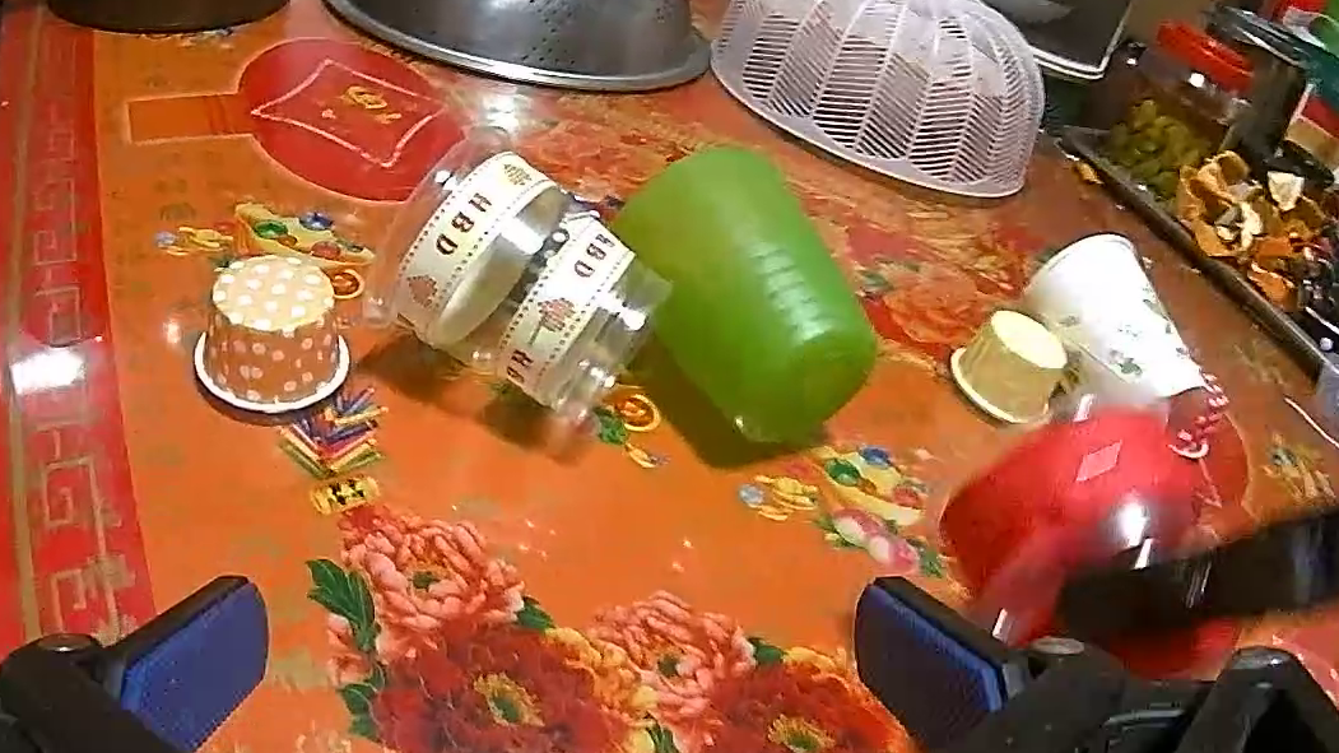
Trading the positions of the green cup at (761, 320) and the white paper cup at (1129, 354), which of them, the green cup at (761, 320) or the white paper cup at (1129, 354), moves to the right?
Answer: the green cup
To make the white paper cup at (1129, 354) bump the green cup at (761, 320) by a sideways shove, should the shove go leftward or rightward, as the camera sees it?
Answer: leftward
